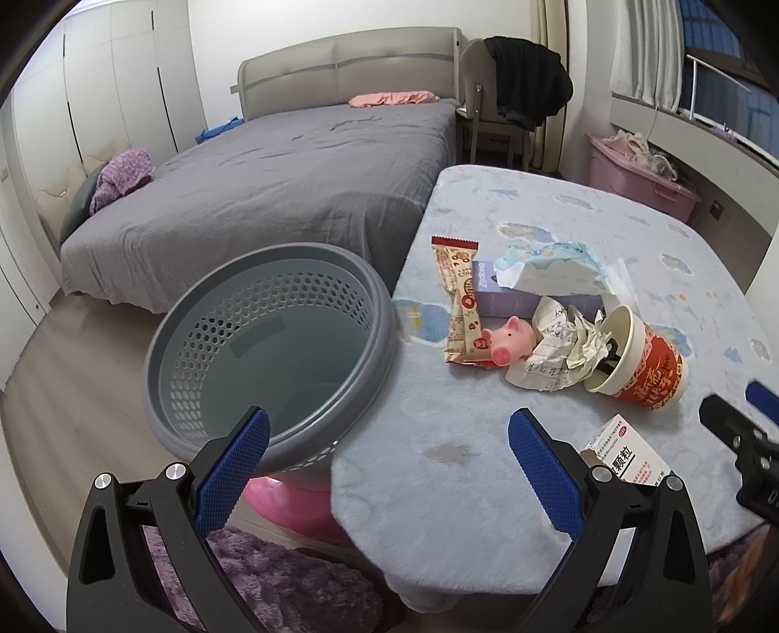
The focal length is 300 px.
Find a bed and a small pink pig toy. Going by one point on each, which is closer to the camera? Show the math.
Bed: at (302, 161), depth ≈ 55.8 cm
Small pink pig toy: at (506, 338), depth ≈ 20.7 cm
Depths: 20.7 < 55.8
Closer: small pink pig toy
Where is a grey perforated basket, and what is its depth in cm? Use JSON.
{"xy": [273, 351], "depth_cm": 42.3}
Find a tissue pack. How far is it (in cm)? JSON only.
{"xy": [545, 277], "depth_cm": 21.3}
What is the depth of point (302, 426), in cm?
18.1
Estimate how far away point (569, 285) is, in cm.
21.4
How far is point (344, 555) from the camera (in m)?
0.462
